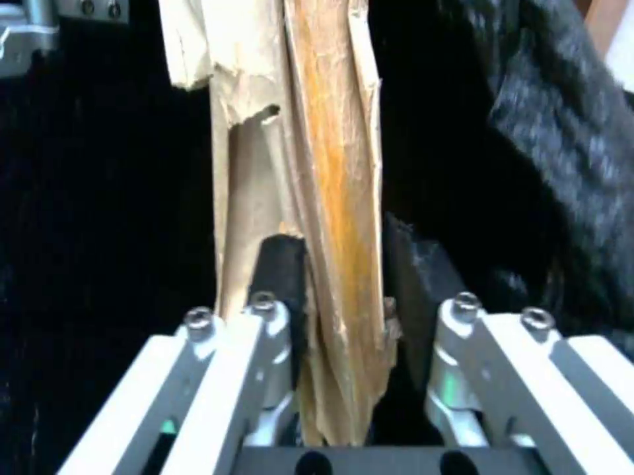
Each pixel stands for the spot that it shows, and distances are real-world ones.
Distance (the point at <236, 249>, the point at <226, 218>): 0.4 in
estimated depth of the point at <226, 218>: 4.7 in
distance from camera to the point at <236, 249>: 4.8 in
